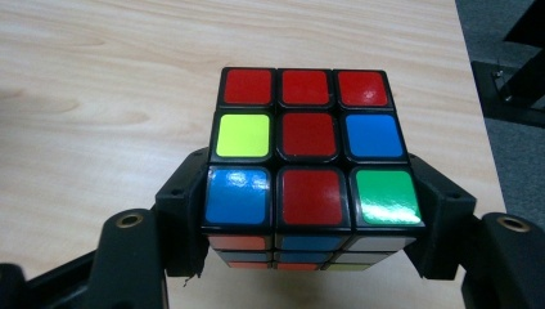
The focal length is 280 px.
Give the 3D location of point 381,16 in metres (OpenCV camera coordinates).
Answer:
(0.100, -0.127, 0.255)

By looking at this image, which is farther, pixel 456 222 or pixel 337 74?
pixel 337 74

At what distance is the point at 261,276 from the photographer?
0.446ft

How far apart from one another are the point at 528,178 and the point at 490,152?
100.7 cm

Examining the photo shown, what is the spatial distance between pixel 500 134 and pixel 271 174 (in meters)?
1.234

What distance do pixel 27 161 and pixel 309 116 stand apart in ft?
0.580

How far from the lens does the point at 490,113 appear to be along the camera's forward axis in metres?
1.018

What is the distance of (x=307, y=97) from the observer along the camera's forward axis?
0.082 metres

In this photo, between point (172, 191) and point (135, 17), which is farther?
point (135, 17)

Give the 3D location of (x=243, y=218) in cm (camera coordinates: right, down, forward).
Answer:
(-0.7, 1.5, 6.5)

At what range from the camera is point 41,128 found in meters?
0.176

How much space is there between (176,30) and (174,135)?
0.360 ft

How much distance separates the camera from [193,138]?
17.7 centimetres

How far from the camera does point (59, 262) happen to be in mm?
135

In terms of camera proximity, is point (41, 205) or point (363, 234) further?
point (41, 205)

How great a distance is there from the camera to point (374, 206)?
0.066m

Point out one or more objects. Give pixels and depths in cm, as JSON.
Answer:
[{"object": "colour puzzle cube", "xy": [309, 160], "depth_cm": 7.2}]

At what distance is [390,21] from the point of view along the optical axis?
252 millimetres
